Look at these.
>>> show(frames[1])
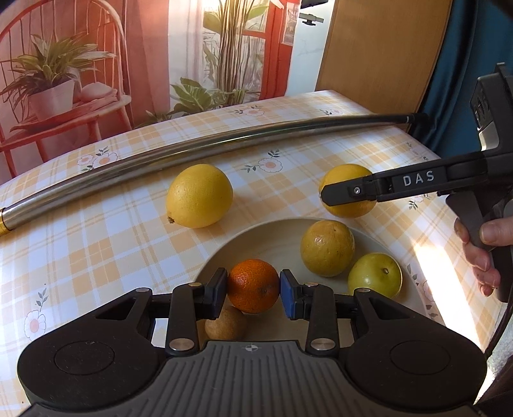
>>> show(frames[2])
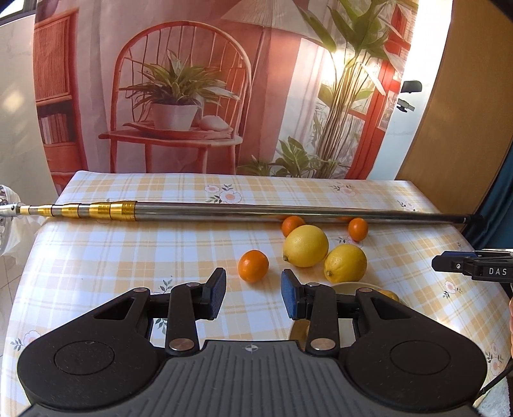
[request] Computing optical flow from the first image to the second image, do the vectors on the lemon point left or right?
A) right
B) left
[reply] A) right
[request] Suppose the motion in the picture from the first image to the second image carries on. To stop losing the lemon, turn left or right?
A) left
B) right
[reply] B) right
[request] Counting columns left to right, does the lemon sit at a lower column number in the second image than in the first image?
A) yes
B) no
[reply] B) no
